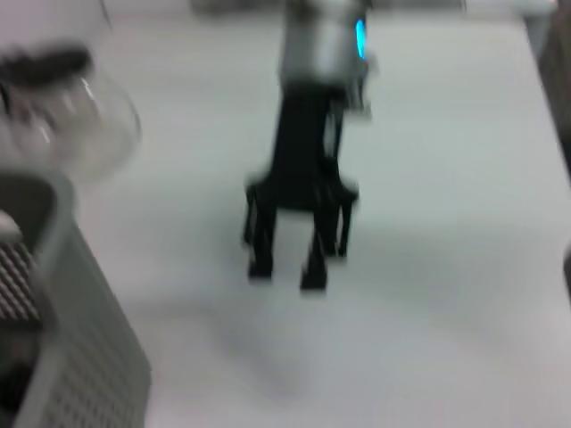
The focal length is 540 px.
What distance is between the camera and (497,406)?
14.81 inches

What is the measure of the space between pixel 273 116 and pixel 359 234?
8.39 inches

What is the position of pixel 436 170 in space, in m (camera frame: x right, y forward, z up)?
(0.157, 0.546, 0.047)

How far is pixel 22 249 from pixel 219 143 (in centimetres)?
29.5

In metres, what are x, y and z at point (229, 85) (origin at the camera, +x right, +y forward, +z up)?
(-0.064, 0.700, 0.171)

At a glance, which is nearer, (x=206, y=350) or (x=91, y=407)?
(x=91, y=407)

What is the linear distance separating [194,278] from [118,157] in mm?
204

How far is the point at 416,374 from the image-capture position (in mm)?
398

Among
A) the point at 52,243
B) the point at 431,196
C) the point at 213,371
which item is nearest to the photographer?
the point at 52,243

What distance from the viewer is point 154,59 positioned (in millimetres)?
767

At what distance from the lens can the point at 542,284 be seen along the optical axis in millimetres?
441

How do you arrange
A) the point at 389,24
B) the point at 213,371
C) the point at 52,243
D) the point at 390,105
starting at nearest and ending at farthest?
1. the point at 52,243
2. the point at 213,371
3. the point at 390,105
4. the point at 389,24

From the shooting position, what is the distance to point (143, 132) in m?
0.642

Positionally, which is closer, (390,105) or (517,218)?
(517,218)

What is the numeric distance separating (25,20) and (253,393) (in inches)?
19.47

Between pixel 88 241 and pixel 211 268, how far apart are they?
13.3cm

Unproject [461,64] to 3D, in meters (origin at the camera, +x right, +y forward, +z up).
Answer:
(0.225, 0.677, 0.189)

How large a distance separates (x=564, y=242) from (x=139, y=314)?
1.202 ft

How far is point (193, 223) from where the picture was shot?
0.531m

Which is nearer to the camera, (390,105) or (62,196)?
(62,196)

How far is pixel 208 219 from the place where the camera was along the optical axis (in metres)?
0.532

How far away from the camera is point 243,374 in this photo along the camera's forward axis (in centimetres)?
41.2

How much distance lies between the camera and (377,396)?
38.9 centimetres
